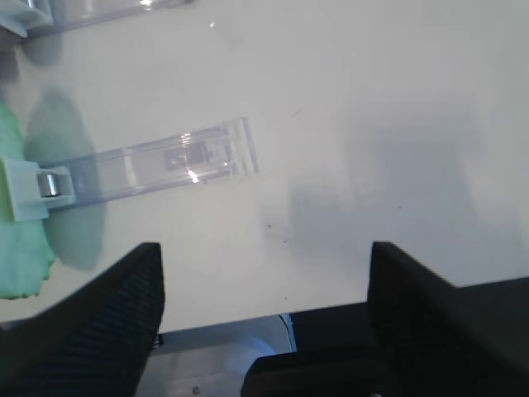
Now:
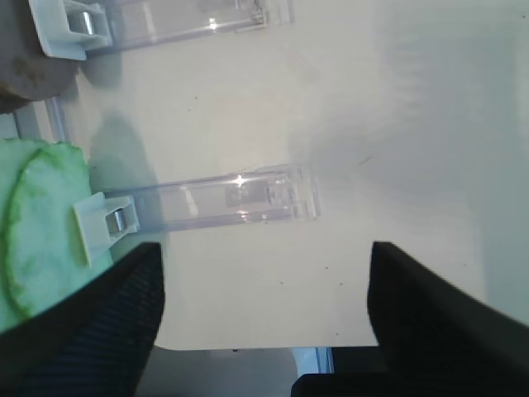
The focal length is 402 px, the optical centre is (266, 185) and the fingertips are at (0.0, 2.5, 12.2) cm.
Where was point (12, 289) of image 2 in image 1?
out of view
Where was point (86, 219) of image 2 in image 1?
[15, 176]
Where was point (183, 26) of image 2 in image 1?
[119, 5]
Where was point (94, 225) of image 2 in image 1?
[23, 183]
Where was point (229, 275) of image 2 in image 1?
[169, 244]
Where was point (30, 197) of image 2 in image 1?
out of view
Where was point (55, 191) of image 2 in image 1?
out of view
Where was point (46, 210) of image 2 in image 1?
out of view
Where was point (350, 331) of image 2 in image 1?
[301, 293]
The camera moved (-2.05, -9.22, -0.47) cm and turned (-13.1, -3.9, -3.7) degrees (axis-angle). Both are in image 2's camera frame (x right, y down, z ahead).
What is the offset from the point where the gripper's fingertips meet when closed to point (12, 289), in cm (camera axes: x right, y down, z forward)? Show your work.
In image 1: out of view, so can't triangulate
Estimated depth ≈ 19.0 cm
Right of the camera = (x − centre x) × depth / focal length = (12 − 266) × 19.0 / 402 = -12.0 cm
Down from the camera = (y − centre y) × depth / focal length = (289 − 185) × 19.0 / 402 = 4.9 cm
From the fingertips = (right, down, depth) − fingertips = (-12.0, 4.9, 19.0) − (0.0, 2.5, 12.2) = (-12.0, 2.4, 6.8) cm
Between the fingers? no
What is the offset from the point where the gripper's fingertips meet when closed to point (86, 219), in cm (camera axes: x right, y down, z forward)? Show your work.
In image 1: (15, 176)
Lens distortion: small
Corrected for the turn = (15, 176) rotated by (13.1, 3.9, 3.7) degrees = (48, 69)
Disparity in y = 69 − 219 = -150 px
Pixels from centre = 69 − 185 = -116 px
Depth = (focal length × move down − pixels from centre × move ahead) / disparity = (402 × (-9.22) − (-116) × (-0.47)) / (-150) = (-3706.44 − 54.52) / (-150) = -3760.96 / (-150) = 25.1 cm
Right of the camera = (x − centre x) × depth / focal length = (86 − 266) × 25.1 / 402 = -11.2 cm
Down from the camera = (y − centre y) × depth / focal length = (219 − 185) × 25.1 / 402 = 2.1 cm
From the fingertips = (right, down, depth) − fingertips = (-11.2, 2.1, 25.1) − (0.0, 2.5, 12.2) = (-11.2, -0.4, 12.9) cm
Between the fingers? no
